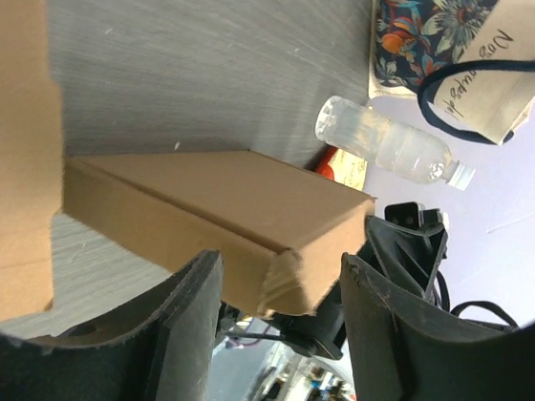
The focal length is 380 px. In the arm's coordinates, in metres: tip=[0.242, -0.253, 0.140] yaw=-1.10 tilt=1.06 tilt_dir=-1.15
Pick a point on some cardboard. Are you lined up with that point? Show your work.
Cardboard: at (282, 223)
Where the gripper would land if lowered straight down: (267, 251)
Gap right in the picture ~ 0.027 m
Gap up in the picture ~ -0.019 m, after correcting for the viewing angle (in raw pixels, the point is above the landing spot)
Picture right, in the arm's axes = (cos(yaw), sin(yaw)) = (cos(-1.10), sin(-1.10)) = (0.454, -0.891)
Picture up, in the arm's axes = (-sin(yaw), cos(yaw)) = (0.891, 0.454)
Move = gap right * picture right + gap up * picture up = 0.027 * (0.454, -0.891) + (-0.019) * (0.891, 0.454) = (-0.005, -0.033) m
Target = tip + move = (0.242, -0.253) + (-0.005, -0.033) = (0.237, -0.286) m
Distance to move = sqrt((-0.005)**2 + (-0.033)**2) = 0.033 m
Lined up (within 0.02 m)? 0.033 >= 0.02, so no
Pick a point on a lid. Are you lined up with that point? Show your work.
Lid: at (462, 176)
Where the gripper would land if lowered straight down: (267, 251)
Gap right in the picture ~ 0.309 m
Gap up in the picture ~ -0.203 m, after correcting for the viewing angle (in raw pixels, the point is above the landing spot)
Picture right, in the arm's axes = (cos(yaw), sin(yaw)) = (cos(-1.10), sin(-1.10)) = (0.454, -0.891)
Picture up, in the arm's axes = (-sin(yaw), cos(yaw)) = (0.891, 0.454)
Move = gap right * picture right + gap up * picture up = 0.309 * (0.454, -0.891) + (-0.203) * (0.891, 0.454) = (-0.041, -0.367) m
Target = tip + move = (0.242, -0.253) + (-0.041, -0.367) = (0.201, -0.620) m
Distance to move = sqrt((-0.041)**2 + (-0.367)**2) = 0.369 m
Lined up (within 0.02 m)? 0.369 >= 0.02, so no
